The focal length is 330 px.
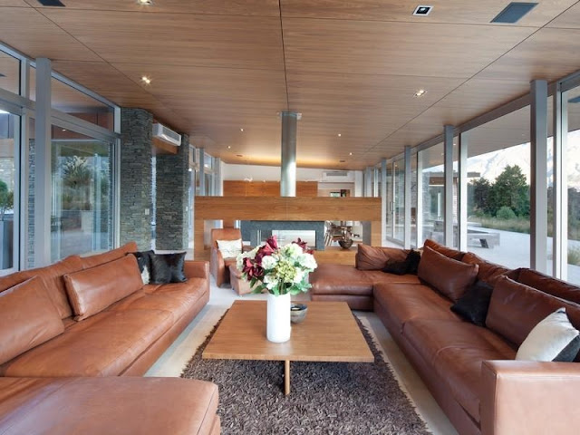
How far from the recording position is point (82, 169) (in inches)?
207

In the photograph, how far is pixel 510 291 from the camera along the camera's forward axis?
89.4 inches

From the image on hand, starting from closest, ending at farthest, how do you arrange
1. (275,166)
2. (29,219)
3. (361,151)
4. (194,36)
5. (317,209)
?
(194,36)
(29,219)
(317,209)
(361,151)
(275,166)

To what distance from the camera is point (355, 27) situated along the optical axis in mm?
2977

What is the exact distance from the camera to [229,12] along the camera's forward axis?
277 cm

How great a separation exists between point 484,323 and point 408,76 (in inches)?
118

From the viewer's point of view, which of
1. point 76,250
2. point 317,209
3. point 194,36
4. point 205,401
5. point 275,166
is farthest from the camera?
point 275,166

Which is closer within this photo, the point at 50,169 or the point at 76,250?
the point at 50,169

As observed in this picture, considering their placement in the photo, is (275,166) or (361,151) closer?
(361,151)

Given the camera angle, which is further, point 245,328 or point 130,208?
point 130,208

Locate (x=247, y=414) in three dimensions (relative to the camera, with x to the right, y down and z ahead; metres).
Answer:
(-0.25, 1.18, 2.00)

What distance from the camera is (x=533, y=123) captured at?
13.6 feet

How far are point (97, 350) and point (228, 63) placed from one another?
10.3 feet

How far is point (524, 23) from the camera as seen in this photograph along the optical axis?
282cm

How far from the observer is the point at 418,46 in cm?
331

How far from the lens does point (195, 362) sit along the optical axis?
104 inches

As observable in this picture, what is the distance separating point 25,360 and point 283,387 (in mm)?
1514

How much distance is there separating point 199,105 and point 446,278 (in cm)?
450

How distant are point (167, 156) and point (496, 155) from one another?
6.86 m

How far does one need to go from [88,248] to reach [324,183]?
10193 millimetres

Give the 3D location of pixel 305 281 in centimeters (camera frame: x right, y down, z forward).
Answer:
(11, 46, 241)

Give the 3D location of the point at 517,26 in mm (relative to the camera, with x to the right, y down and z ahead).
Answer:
(1968, -1647, 2877)

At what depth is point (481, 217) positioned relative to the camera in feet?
19.8
